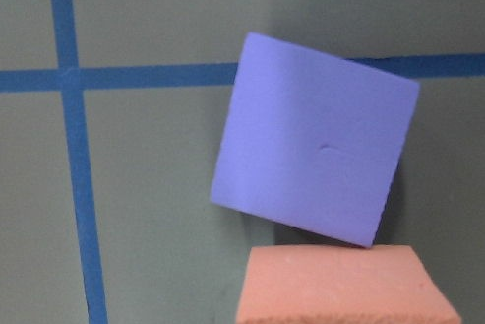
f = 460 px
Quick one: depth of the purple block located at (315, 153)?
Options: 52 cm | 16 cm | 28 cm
16 cm
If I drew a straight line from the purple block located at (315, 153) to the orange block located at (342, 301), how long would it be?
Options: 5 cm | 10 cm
5 cm
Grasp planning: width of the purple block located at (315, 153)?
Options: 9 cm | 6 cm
6 cm
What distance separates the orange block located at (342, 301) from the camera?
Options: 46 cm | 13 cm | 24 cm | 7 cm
13 cm
